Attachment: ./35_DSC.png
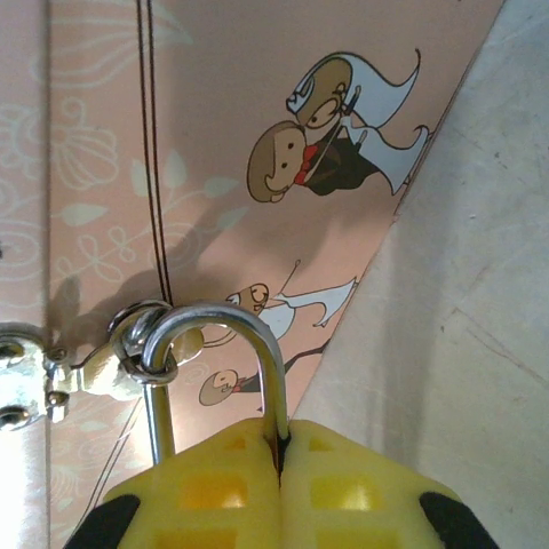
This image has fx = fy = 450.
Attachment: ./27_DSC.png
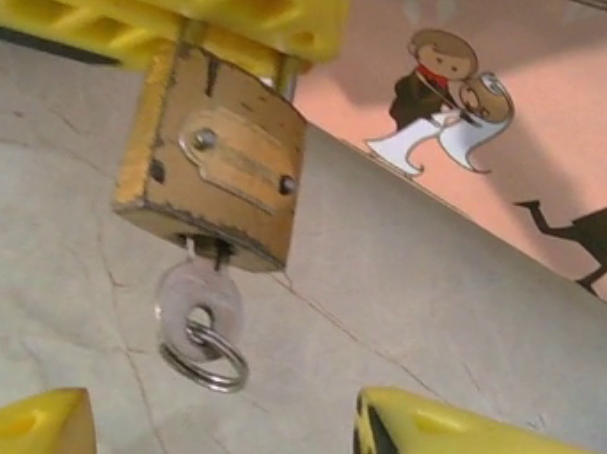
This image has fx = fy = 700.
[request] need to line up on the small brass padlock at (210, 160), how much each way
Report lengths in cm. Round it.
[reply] left 0 cm, then up 4 cm
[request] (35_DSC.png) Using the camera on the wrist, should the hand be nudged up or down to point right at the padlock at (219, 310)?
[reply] up
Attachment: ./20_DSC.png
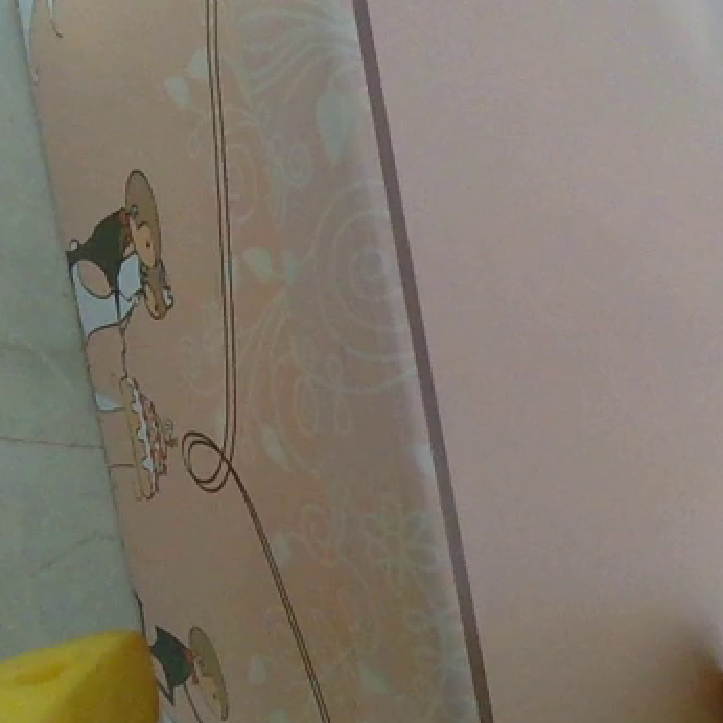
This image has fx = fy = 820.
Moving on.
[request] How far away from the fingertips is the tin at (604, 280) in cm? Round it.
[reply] ~5 cm
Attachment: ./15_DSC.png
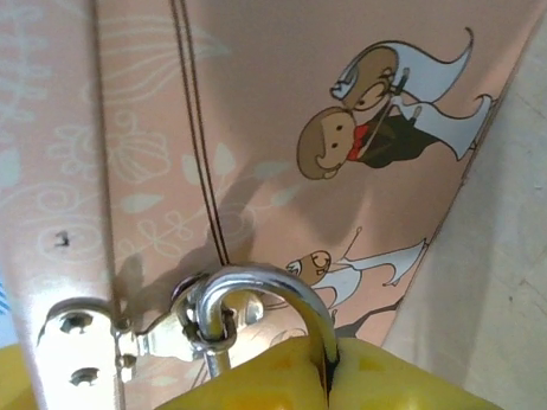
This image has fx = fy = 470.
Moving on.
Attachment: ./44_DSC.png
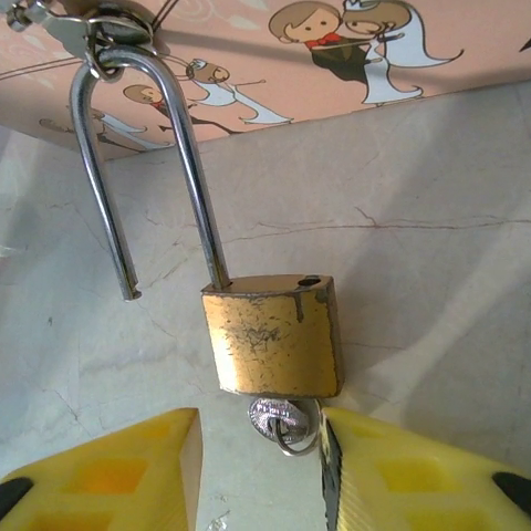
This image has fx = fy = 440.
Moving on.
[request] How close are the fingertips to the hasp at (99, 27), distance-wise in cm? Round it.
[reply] ~9 cm
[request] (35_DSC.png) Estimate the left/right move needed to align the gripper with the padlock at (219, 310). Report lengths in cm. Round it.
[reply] left 1 cm
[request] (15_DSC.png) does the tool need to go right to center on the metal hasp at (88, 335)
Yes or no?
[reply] no
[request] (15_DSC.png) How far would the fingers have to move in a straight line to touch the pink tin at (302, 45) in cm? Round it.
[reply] ~6 cm
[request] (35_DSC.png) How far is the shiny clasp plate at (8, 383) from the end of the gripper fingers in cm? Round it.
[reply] ~5 cm
